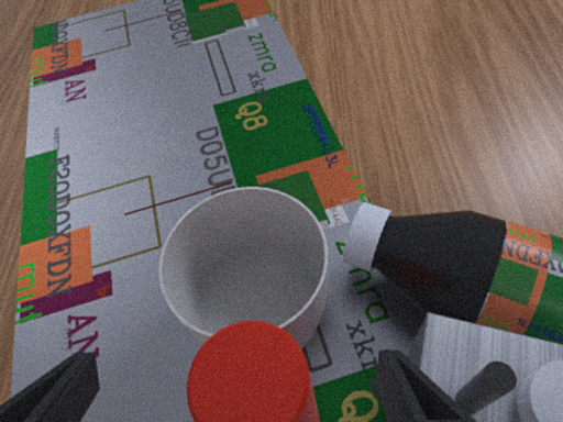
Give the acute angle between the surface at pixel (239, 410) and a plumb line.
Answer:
around 90 degrees
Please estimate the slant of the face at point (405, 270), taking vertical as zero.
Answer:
around 29 degrees
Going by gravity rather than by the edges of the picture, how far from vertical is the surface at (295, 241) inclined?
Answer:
around 6 degrees
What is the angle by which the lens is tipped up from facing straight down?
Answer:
around 34 degrees
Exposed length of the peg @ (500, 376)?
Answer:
around 1 inch
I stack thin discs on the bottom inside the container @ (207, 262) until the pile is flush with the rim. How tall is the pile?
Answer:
around 2 inches
